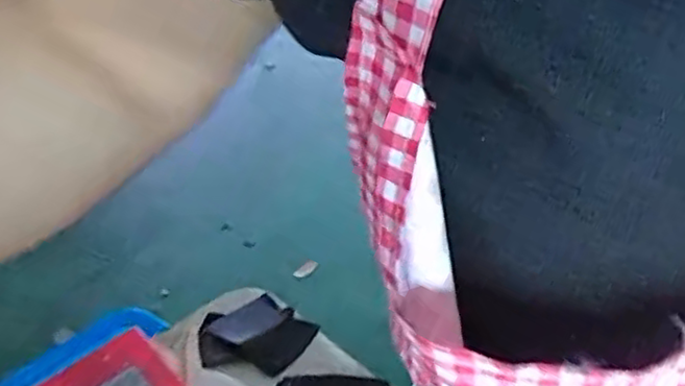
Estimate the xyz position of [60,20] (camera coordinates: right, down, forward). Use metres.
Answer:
(-0.122, -0.074, 0.339)

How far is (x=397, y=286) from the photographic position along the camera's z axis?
203mm

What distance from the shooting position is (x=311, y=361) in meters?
0.639

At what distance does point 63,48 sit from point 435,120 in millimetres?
219

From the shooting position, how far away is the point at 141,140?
15.54 inches

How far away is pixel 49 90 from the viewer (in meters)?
0.338

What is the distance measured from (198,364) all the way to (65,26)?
36.7 centimetres

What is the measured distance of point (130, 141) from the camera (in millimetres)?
388

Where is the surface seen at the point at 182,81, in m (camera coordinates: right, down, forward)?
(-0.085, -0.059, 0.409)

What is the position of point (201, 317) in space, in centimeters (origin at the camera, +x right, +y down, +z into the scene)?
(-14.0, 12.9, 73.1)

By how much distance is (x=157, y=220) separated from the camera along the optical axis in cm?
70.2

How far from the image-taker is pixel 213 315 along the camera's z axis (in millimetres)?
716

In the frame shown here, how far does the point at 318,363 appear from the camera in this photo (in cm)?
63.4

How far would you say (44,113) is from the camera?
33.8 centimetres
